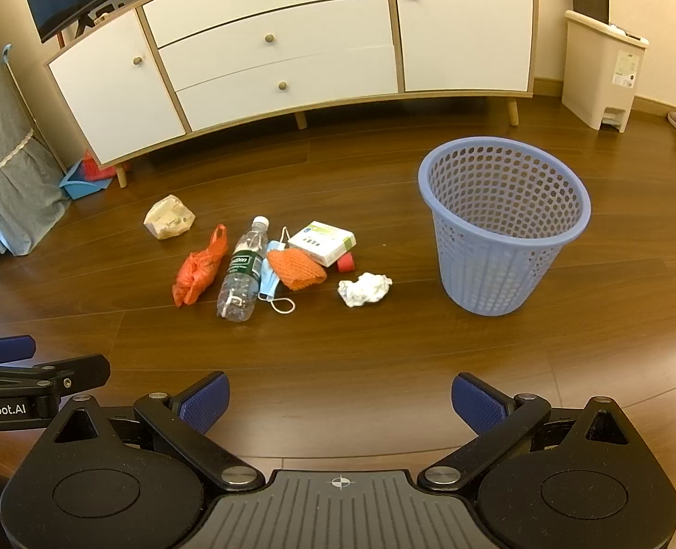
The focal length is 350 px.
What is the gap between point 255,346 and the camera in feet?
1.726

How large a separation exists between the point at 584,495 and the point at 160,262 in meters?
0.788

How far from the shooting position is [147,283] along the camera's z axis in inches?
25.95

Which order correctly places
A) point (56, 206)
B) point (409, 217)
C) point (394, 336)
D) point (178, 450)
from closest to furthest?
point (178, 450), point (394, 336), point (409, 217), point (56, 206)

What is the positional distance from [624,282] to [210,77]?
107.3 cm

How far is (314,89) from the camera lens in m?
0.853

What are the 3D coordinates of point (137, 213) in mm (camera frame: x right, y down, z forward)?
(-564, -179, 848)

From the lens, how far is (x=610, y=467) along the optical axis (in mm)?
44

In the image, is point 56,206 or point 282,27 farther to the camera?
point 56,206

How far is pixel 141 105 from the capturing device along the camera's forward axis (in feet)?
2.659

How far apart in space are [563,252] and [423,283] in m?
0.283

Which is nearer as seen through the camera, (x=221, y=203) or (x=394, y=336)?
(x=394, y=336)

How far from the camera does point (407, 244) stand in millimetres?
606

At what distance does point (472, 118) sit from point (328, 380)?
2.711 ft

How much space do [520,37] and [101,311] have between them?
124.6 centimetres

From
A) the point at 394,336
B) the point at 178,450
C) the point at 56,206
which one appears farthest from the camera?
the point at 56,206

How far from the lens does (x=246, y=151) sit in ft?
3.035

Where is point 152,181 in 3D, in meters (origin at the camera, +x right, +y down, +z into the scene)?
(-0.579, -0.298, 0.945)

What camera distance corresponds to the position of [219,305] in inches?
21.49

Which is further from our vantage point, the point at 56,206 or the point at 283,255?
the point at 56,206

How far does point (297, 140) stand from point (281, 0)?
0.403 meters

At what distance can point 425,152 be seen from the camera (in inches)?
30.95

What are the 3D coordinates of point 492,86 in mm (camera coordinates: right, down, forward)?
(436, -547, 815)
